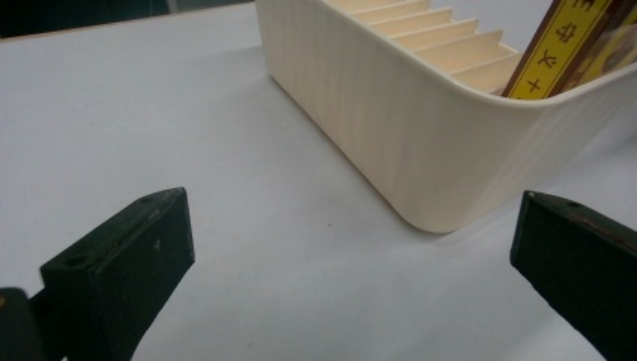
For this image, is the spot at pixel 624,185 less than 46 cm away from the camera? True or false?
true
